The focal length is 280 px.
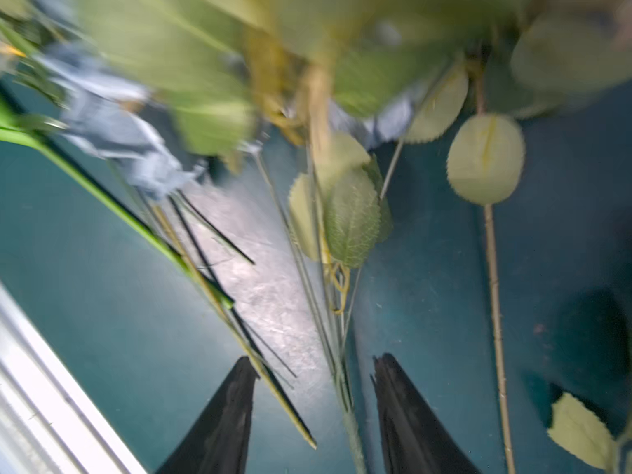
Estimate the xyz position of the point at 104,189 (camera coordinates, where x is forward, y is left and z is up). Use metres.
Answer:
(0.192, 0.151, 0.032)

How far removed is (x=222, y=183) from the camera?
0.185 meters

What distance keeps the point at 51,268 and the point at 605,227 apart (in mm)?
378

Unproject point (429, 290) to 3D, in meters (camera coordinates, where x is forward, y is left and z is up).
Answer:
(0.186, -0.074, -0.032)

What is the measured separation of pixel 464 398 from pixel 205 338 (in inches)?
7.14

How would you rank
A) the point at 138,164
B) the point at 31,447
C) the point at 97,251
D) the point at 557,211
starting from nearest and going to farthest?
the point at 138,164
the point at 557,211
the point at 97,251
the point at 31,447

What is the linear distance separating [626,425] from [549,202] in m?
0.144

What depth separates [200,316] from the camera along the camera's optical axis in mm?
200

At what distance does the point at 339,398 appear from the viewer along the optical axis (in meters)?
0.197

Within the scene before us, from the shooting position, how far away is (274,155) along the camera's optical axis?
0.180m

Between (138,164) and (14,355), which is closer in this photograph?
(138,164)

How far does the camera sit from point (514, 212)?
176mm

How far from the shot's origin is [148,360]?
20.8cm

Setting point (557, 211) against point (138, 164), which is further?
point (557, 211)

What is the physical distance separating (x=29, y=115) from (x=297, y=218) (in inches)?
8.24

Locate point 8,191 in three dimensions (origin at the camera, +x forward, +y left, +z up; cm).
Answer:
(19.8, 22.9, 3.2)

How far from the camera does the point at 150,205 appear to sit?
19.1 cm

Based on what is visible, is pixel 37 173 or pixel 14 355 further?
pixel 14 355

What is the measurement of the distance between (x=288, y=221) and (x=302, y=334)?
74 millimetres

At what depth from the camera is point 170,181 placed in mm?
151

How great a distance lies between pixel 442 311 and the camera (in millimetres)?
187

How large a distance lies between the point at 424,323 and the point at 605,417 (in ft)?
0.418

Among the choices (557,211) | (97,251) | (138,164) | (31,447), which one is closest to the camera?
(138,164)
